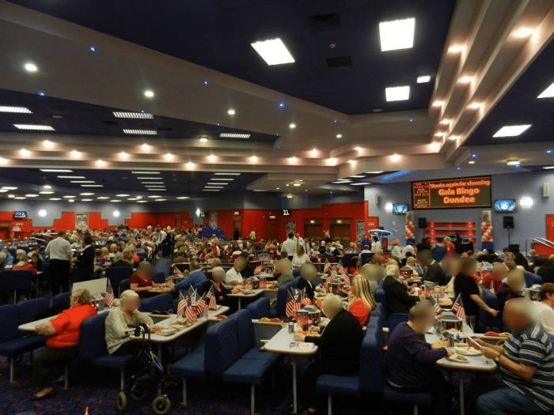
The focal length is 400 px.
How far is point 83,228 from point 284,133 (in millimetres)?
26444

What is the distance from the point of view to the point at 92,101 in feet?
23.4

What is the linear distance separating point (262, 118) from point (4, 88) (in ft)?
15.7

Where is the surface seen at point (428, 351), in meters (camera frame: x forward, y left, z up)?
(3.28, -1.26, -1.20)

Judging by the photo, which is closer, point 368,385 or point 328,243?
point 368,385

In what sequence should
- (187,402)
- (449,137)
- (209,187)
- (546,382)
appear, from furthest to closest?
(209,187), (449,137), (187,402), (546,382)

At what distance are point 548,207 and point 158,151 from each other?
12.9m

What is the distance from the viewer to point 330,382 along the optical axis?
140 inches

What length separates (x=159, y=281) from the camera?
845 cm

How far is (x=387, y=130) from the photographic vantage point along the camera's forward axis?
35.3 ft

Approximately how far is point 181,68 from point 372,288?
4.60m

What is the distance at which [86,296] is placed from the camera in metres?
4.74

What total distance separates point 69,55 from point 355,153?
9218mm

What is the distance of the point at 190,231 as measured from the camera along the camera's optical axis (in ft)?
78.8

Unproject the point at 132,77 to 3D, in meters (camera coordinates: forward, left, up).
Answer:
(6.02, 2.20, 1.98)

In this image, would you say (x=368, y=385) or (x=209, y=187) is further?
(x=209, y=187)

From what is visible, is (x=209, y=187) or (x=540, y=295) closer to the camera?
(x=540, y=295)

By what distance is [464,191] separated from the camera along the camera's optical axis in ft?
46.7

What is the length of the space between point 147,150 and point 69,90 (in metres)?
6.00

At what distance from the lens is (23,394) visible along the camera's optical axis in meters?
4.48

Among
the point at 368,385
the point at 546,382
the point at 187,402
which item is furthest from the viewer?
the point at 187,402

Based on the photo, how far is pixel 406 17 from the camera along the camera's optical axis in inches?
192

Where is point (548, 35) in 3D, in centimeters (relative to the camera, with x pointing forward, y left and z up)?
(404, -278, 175)
